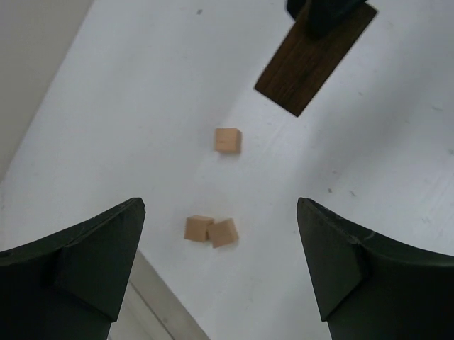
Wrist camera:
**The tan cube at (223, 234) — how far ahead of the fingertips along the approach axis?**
about 8.5 centimetres

